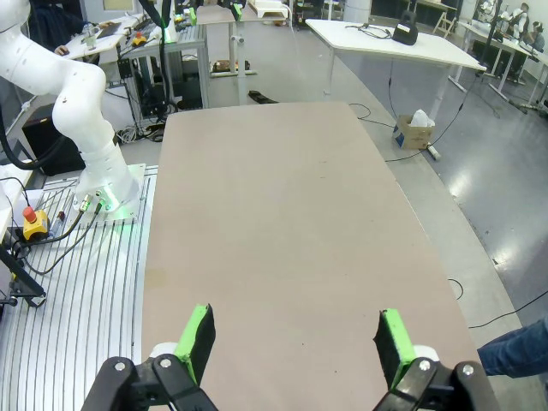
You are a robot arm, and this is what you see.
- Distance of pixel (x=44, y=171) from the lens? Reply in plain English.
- Looking through the camera, pixel (x=44, y=171) is about 78.6 inches away.
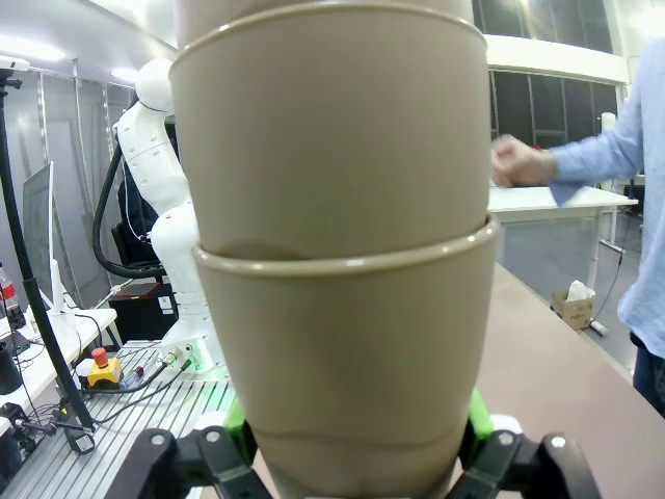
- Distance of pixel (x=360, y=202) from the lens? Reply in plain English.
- Looking through the camera, pixel (x=360, y=202) is about 2.4 inches away.
